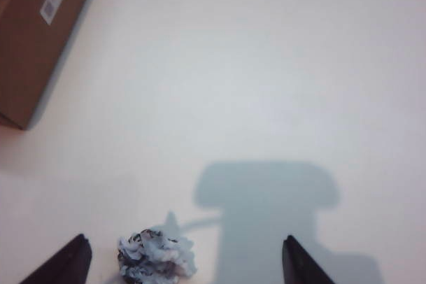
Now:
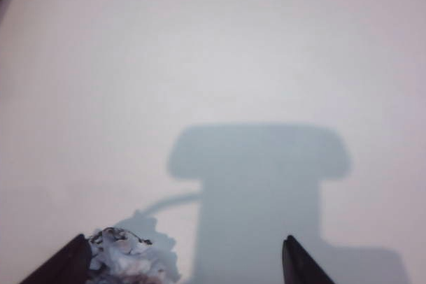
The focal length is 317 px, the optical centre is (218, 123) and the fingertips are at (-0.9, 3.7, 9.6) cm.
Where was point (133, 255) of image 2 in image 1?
[165, 249]
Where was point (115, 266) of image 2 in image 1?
[153, 255]
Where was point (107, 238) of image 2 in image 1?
[145, 237]
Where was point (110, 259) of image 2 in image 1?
[149, 250]
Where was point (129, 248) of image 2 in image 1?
[162, 243]
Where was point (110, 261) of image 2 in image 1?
[149, 252]
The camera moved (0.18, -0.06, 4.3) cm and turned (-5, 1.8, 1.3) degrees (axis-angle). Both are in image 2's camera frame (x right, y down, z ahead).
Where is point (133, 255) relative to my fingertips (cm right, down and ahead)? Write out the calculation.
In image 1: (165, 249)
Lens distortion: small
Without the rotation = (165, 249) rotated by (5, -1.8, -1.3) degrees = (159, 220)
Shift in y = 220 - 255 = -35 px
Pixels from centre = 220 - 123 = 97 px
Depth = (focal length × move down - pixels from centre × move ahead) / shift = (317 × (-0.06) - 97 × 4.3) / (-35) = (-19.02 - 417.1) / (-35) = -436.12 / (-35) = 12.5 cm
Right of the camera = (x - centre x) × depth / focal length = (133 - 218) × 12.5 / 317 = -3.4 cm
Down from the camera = (y - centre y) × depth / focal length = (255 - 123) × 12.5 / 317 = 5.2 cm
Offset = (right, down, depth) - fingertips = (-3.4, 5.2, 12.5) - (-0.9, 3.7, 9.6) = (-2.5, 1.5, 2.9) cm
Between the fingers? no
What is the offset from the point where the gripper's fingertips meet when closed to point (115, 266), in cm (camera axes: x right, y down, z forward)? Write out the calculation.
In image 1: (153, 255)
Lens distortion: small
Without the rotation = (153, 255) rotated by (5, -1.8, -1.3) degrees = (147, 226)
Shift in y = 226 - 266 = -40 px
Pixels from centre = 226 - 123 = 103 px
Depth = (focal length × move down - pixels from centre × move ahead) / shift = (317 × (-0.06) - 103 × 4.3) / (-40) = (-19.02 - 442.9) / (-40) = -461.92 / (-40) = 11.5 cm
Right of the camera = (x - centre x) × depth / focal length = (115 - 218) × 11.5 / 317 = -3.7 cm
Down from the camera = (y - centre y) × depth / focal length = (266 - 123) × 11.5 / 317 = 5.2 cm
Offset = (right, down, depth) - fingertips = (-3.7, 5.2, 11.5) - (-0.9, 3.7, 9.6) = (-2.8, 1.5, 1.9) cm
Between the fingers? no
